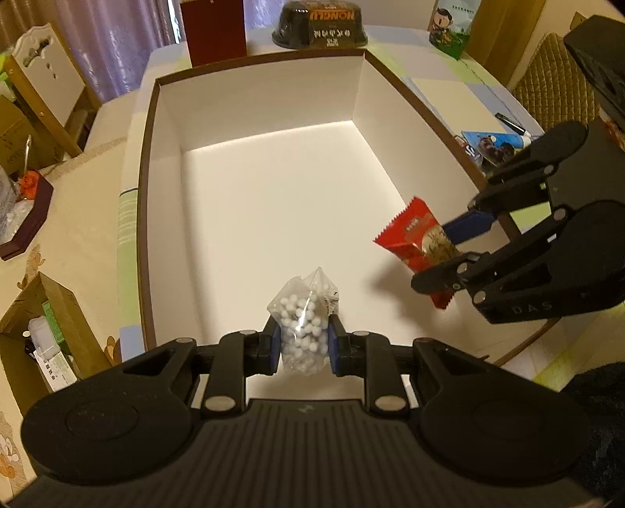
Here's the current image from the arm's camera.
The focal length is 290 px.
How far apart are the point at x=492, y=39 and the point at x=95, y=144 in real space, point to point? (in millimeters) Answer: Close to 1474 mm.
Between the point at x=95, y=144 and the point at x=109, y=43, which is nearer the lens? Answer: The point at x=95, y=144, it seems.
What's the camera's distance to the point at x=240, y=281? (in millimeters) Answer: Roughly 266 mm from the viewpoint.
